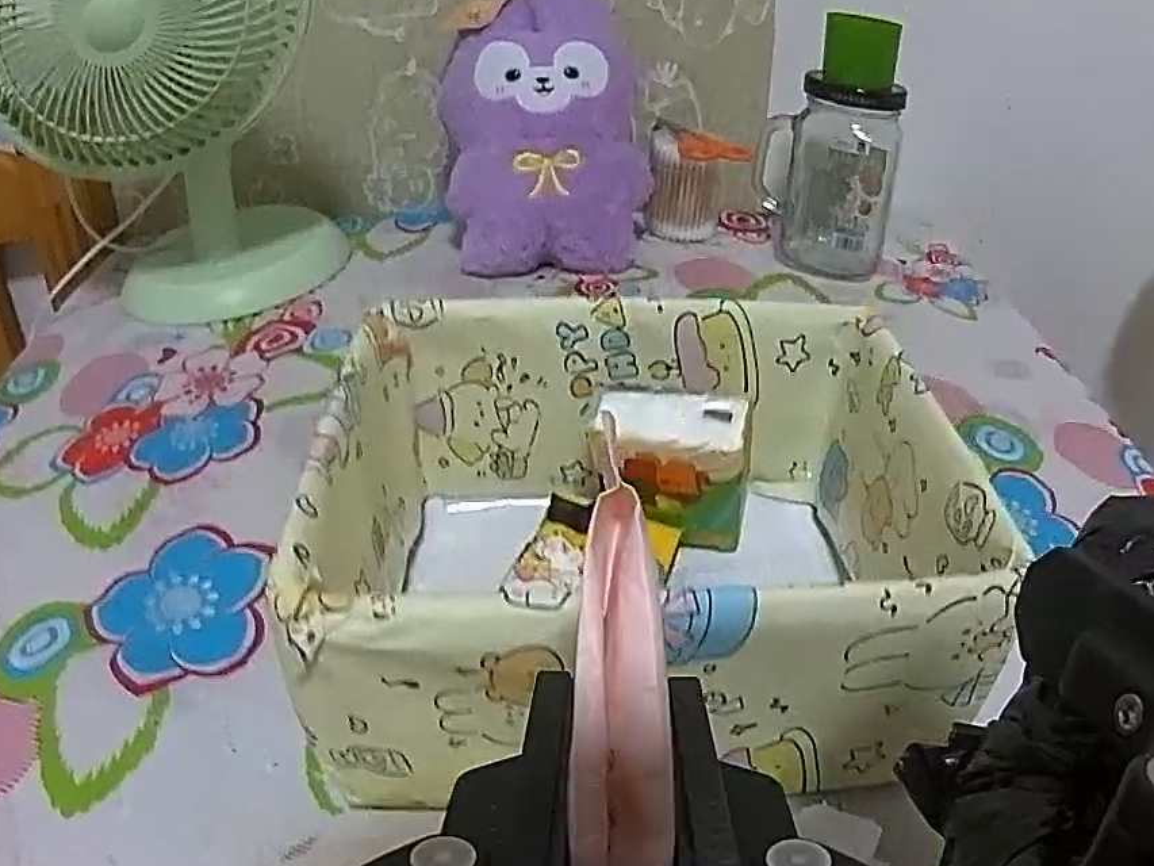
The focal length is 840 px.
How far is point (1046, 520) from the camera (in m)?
0.36
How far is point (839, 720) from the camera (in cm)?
22.0
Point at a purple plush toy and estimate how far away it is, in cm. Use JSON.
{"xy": [549, 180], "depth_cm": 51.3}
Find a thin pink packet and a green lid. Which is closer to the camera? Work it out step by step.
Thin pink packet: pixel (617, 730), depth ≈ 8.7 cm
Green lid: pixel (858, 45), depth ≈ 47.1 cm
Depths: 8.7 < 47.1
Closer to the camera: thin pink packet
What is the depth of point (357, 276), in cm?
54.2
